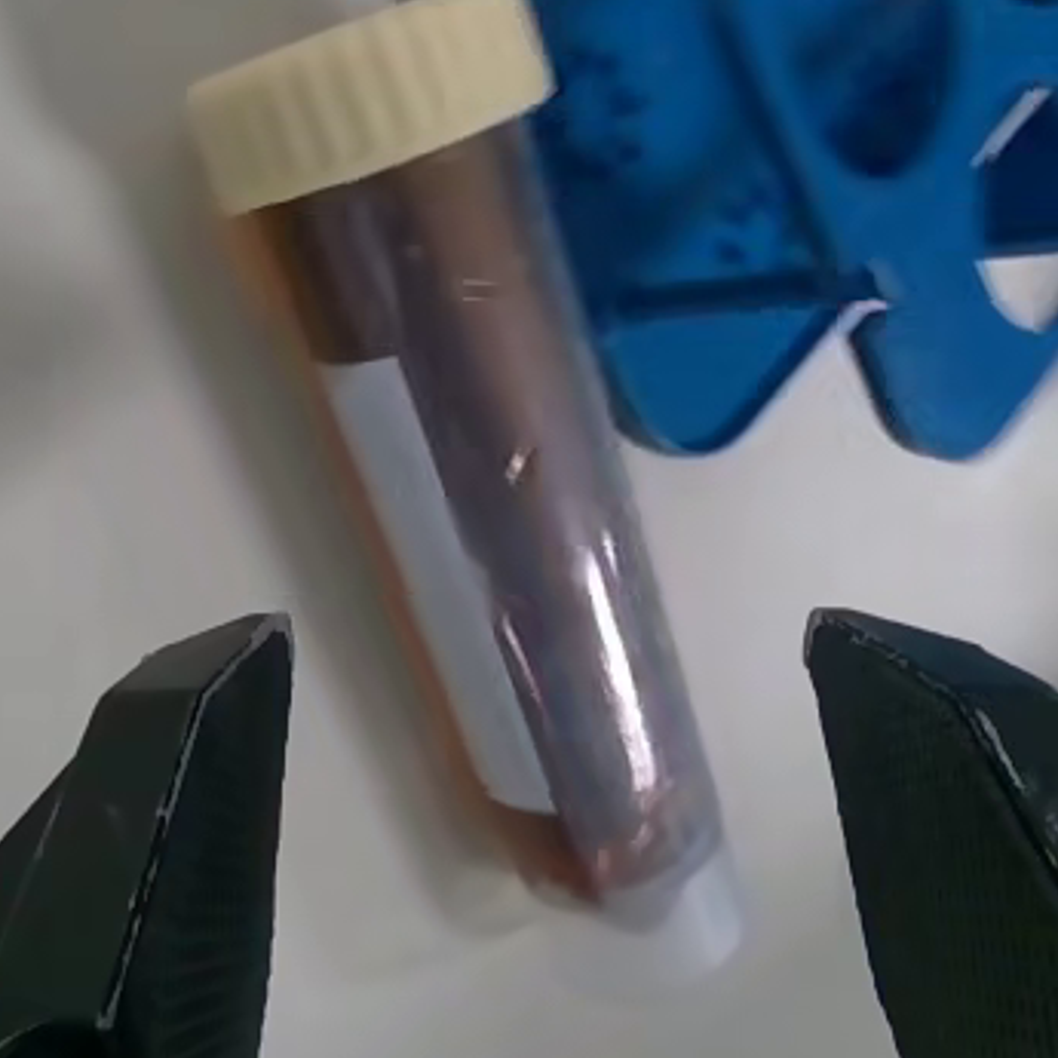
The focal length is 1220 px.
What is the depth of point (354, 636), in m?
0.149
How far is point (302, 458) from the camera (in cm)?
14.2
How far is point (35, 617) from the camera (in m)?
0.124
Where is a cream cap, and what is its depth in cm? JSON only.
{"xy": [400, 84], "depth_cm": 11.0}
